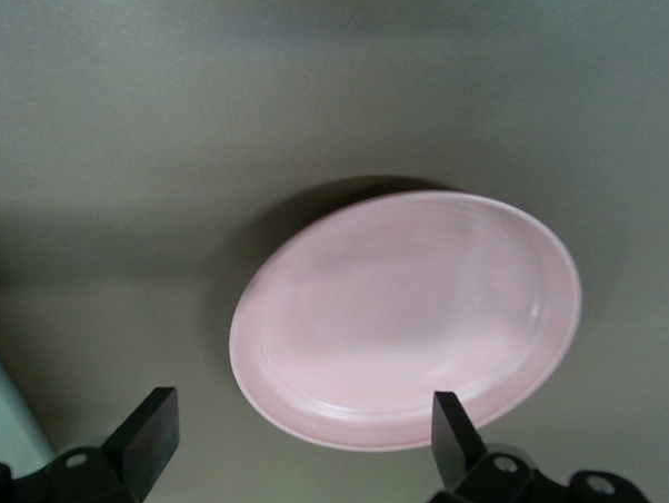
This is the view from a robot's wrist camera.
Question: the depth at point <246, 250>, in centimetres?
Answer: 23.0 cm

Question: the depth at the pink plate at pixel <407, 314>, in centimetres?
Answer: 26.1 cm

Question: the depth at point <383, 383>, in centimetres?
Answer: 29.2 cm

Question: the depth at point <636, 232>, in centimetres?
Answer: 24.9 cm

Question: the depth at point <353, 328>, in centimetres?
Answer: 26.3 cm

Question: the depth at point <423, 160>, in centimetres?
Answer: 21.2 cm

